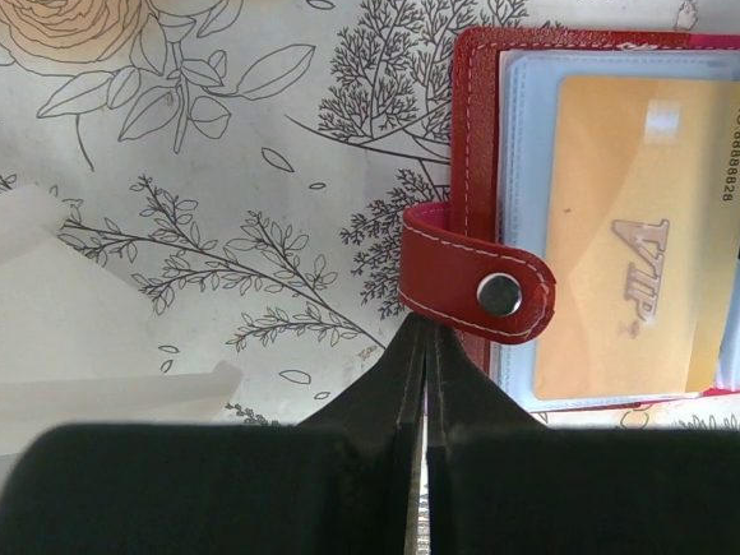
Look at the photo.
<question>please estimate depth for the golden-tan credit card @ [657, 143]
I need it in cm. Don't use digits.</question>
<answer>thirteen centimetres</answer>
<question>Actual length of the golden-tan credit card @ [657, 143], please. I need it in cm. Don't use digits.</question>
<answer>eight centimetres</answer>
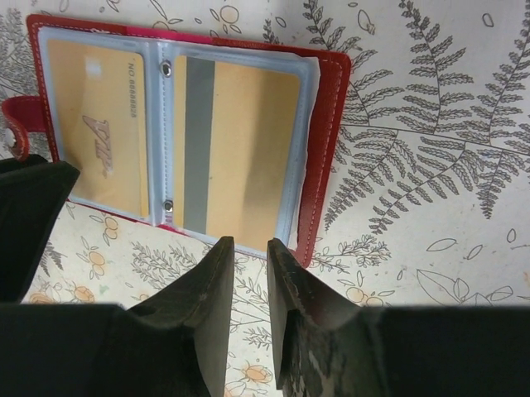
<question>please estimate depth for the card holder @ [193, 136]
I need it in cm. Don't use digits.</question>
<answer>sixteen centimetres</answer>
